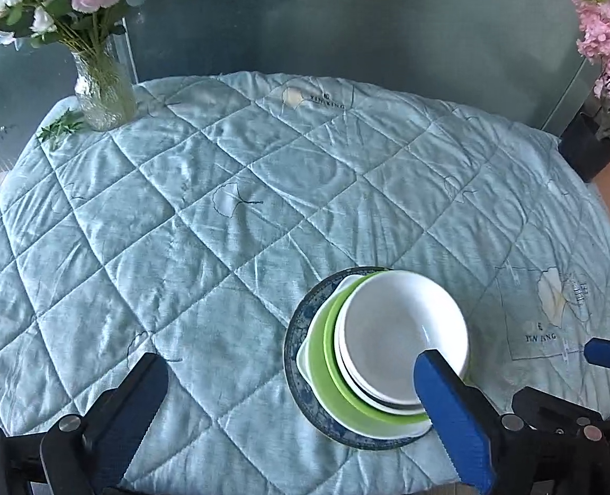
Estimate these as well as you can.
i need the depth for the spot at (199, 105)
The spot at (199, 105) sits 448mm from the camera.
closer to camera: the spot at (403, 258) or the spot at (67, 101)?
Between the spot at (403, 258) and the spot at (67, 101), the one that comes first in depth is the spot at (403, 258).
Would you say the spot at (47, 422) lies more than 100mm from where the camera is?
Yep.
The spot at (303, 70) and the spot at (312, 215): which is further from the camera?
As for the spot at (303, 70) and the spot at (312, 215), the farther away is the spot at (303, 70).
Please give distance of the spot at (403, 258) from the spot at (47, 422).
The 3D distance between the spot at (403, 258) and the spot at (47, 422) comes to 416mm.
